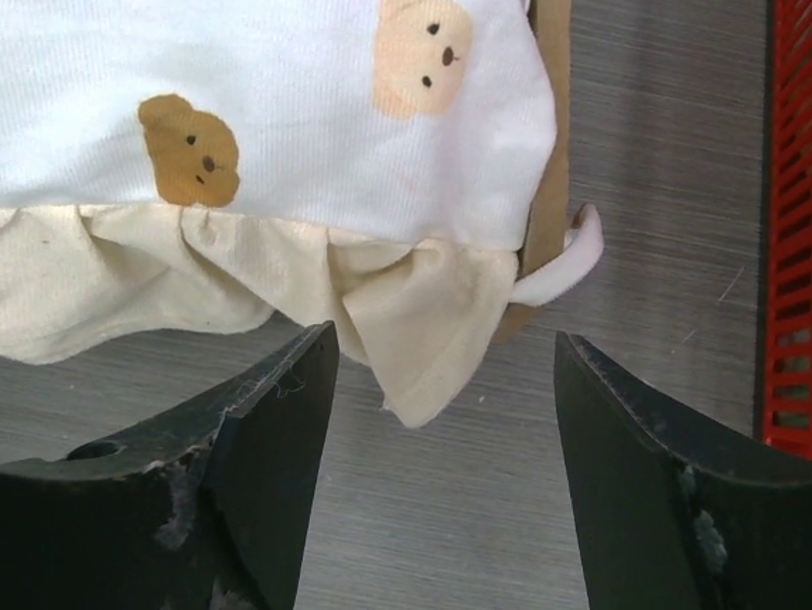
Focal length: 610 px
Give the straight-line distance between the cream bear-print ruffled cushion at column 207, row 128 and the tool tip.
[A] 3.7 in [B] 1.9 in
[A] 3.7 in
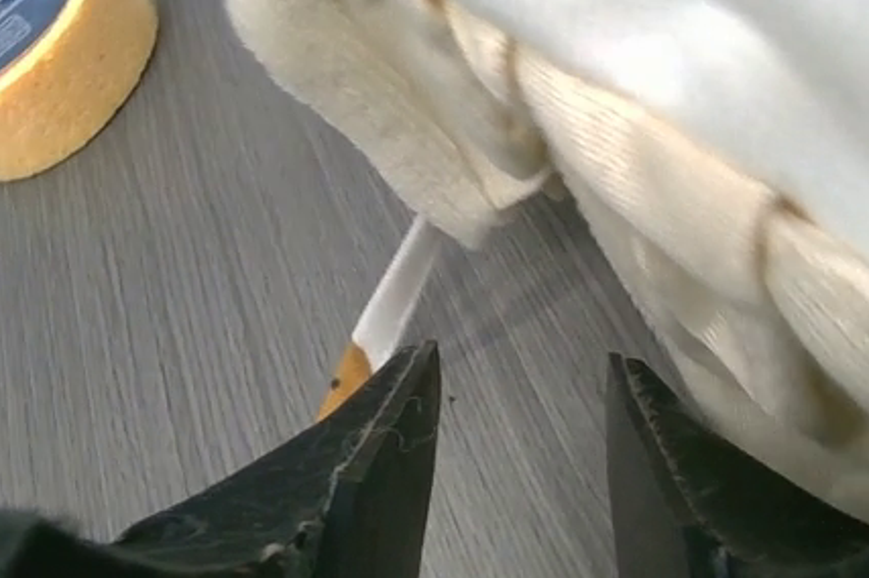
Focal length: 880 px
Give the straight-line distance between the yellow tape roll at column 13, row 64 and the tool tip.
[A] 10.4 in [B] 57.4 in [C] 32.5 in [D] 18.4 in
[A] 10.4 in
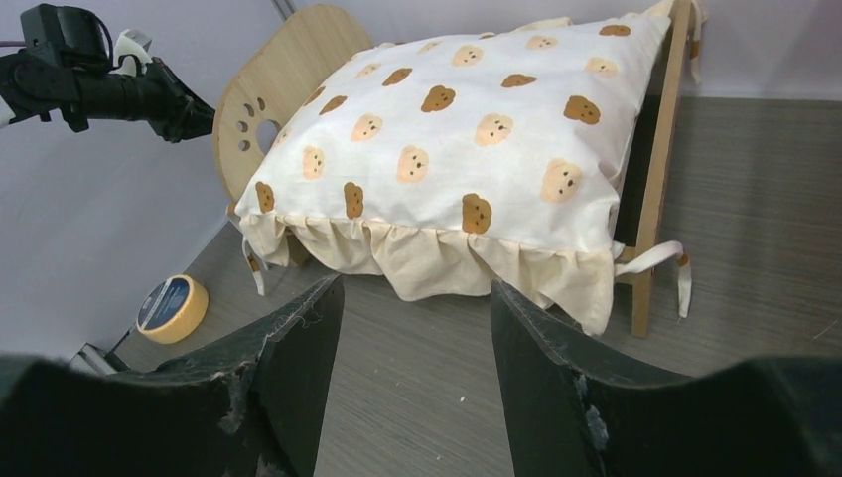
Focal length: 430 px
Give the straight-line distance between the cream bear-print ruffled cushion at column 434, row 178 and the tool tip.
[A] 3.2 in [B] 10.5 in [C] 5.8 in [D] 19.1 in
[B] 10.5 in
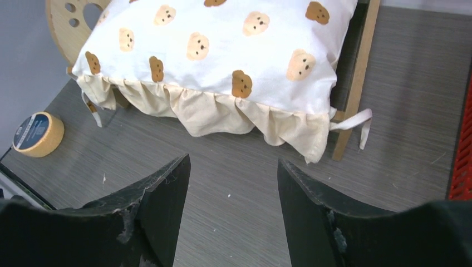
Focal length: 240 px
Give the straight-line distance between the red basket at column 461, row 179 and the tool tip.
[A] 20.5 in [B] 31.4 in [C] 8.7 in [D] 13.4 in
[D] 13.4 in
